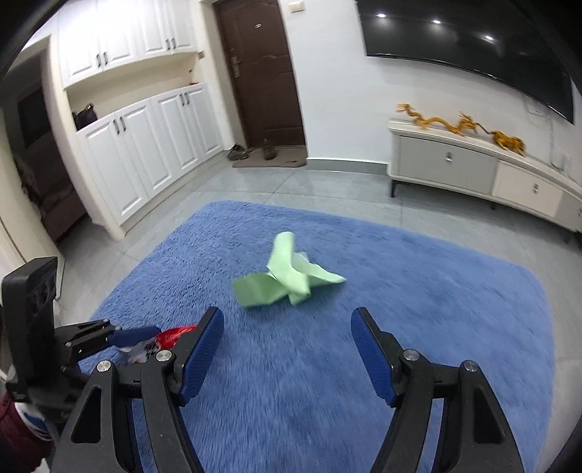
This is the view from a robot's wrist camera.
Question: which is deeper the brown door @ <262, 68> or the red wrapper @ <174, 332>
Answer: The brown door, it's more distant.

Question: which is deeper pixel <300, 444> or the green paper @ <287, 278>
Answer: The green paper @ <287, 278>, it's more distant.

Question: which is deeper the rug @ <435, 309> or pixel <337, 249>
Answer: Pixel <337, 249>, it's more distant.

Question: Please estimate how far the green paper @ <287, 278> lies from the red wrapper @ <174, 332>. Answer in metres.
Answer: Close to 0.126m.

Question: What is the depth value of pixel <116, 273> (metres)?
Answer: Around 1.135m.

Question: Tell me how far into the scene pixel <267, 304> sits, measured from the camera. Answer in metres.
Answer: 0.216m from the camera.

